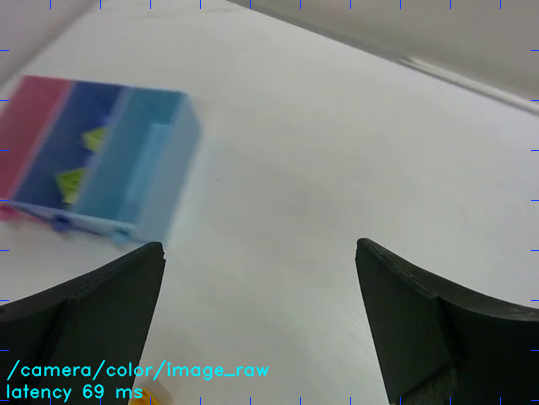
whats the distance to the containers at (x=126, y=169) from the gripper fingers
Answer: 12.7 in.
